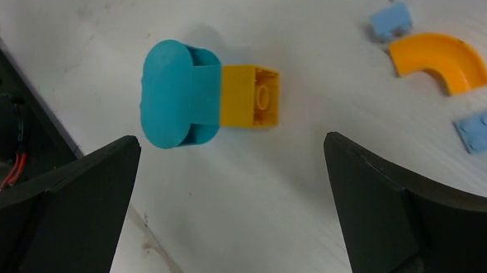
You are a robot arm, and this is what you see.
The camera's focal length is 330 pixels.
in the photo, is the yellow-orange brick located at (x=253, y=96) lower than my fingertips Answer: no
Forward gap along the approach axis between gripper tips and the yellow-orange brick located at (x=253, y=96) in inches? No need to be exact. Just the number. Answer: 1
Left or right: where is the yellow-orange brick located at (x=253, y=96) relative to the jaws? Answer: right
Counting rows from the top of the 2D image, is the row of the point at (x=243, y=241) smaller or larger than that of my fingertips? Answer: larger
